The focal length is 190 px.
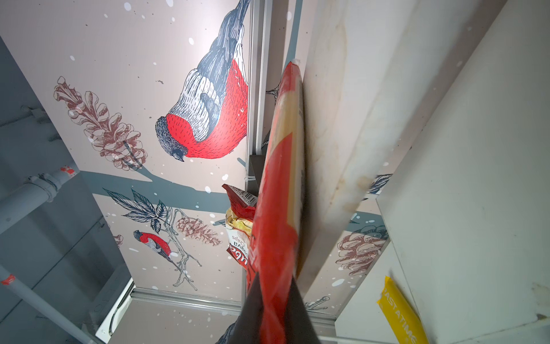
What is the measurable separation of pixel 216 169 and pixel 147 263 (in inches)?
23.21

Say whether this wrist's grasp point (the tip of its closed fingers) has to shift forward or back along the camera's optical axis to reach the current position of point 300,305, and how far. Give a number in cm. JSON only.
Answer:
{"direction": "back", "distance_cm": 2.4}

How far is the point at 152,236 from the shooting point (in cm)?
72.1

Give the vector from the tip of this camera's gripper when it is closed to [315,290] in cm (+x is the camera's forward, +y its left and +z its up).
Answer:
(72.4, -17.6, -43.1)

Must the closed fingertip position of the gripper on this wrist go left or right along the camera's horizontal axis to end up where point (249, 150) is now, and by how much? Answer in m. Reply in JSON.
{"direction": "left", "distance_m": 0.053}

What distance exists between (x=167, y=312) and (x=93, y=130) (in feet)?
2.590

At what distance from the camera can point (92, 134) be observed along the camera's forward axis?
0.506 metres

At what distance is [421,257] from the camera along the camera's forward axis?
23.7 centimetres

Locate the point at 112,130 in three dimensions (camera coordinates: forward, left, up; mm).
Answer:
(493, 413, 93)

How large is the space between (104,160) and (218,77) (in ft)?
1.405

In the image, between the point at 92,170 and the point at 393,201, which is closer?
the point at 393,201

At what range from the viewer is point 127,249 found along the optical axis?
30.37 inches

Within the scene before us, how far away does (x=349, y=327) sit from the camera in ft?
2.366

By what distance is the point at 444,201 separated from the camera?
21.5 cm

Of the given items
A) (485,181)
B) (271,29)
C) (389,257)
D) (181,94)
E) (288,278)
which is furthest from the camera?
(389,257)

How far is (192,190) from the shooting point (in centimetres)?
58.4

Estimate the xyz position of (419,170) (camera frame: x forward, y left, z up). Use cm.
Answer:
(25.8, -19.5, -0.2)

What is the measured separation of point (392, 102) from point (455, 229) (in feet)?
0.751

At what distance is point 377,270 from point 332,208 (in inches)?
26.13

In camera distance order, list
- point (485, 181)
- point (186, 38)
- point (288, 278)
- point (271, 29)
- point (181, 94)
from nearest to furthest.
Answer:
1. point (288, 278)
2. point (485, 181)
3. point (271, 29)
4. point (186, 38)
5. point (181, 94)

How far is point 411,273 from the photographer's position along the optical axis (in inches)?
9.83

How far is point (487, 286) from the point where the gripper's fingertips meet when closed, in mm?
202

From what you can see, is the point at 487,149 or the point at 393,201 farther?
the point at 393,201

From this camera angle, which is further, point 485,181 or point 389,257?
point 389,257

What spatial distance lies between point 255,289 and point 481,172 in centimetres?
23.0

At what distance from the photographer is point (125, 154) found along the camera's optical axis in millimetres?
532

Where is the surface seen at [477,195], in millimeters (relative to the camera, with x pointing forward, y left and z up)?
(182, -191, -23)
